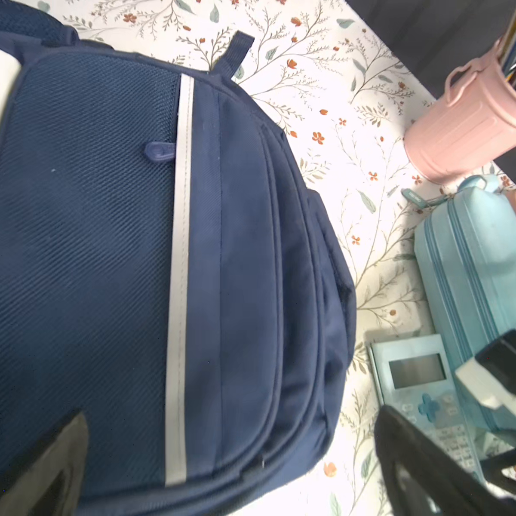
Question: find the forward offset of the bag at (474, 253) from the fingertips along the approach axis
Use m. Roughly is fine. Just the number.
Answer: 0.18

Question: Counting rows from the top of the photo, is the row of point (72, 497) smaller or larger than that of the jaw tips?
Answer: larger

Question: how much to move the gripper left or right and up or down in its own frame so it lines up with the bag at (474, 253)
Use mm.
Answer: right 235 / down 32

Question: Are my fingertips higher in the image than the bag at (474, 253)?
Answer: no

